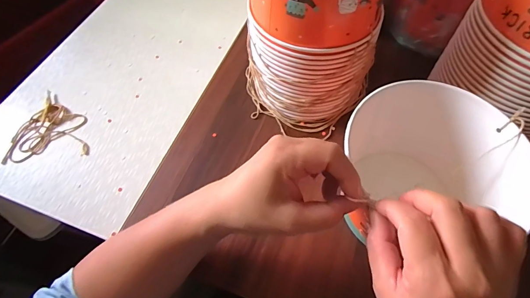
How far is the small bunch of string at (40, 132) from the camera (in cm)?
45.5
